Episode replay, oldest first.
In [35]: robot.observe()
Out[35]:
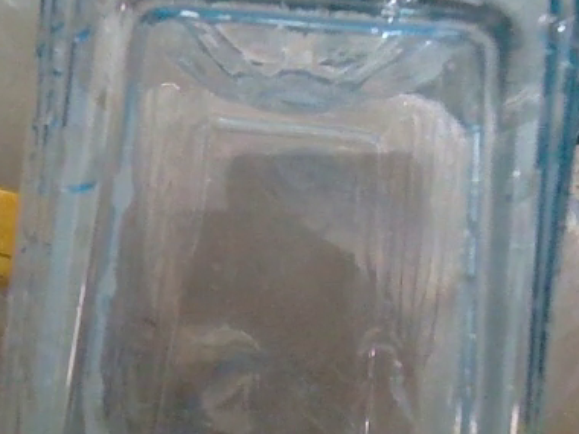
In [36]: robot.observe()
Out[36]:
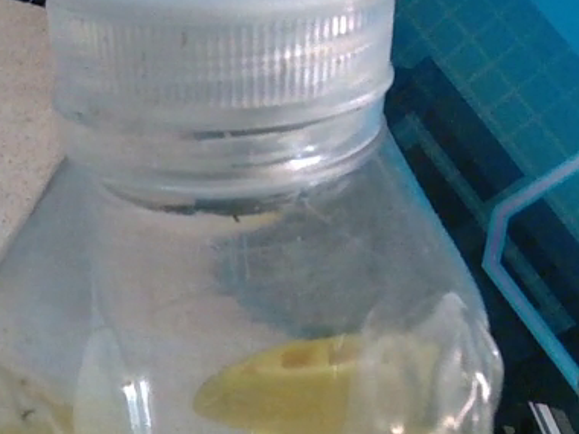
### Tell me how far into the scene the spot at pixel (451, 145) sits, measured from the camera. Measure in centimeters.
around 70.7 centimetres

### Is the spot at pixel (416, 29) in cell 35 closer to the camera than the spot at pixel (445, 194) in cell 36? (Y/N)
Y

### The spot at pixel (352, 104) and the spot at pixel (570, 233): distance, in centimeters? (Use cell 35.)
around 6.5 centimetres

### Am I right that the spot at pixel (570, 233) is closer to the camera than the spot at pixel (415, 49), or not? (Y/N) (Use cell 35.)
N

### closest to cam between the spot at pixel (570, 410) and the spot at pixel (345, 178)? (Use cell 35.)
the spot at pixel (345, 178)

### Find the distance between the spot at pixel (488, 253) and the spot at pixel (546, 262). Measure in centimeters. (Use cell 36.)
around 5.9 centimetres

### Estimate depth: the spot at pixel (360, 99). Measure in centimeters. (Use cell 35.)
around 7.0 centimetres

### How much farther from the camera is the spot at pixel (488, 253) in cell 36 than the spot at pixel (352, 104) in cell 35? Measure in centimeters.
63.3 centimetres

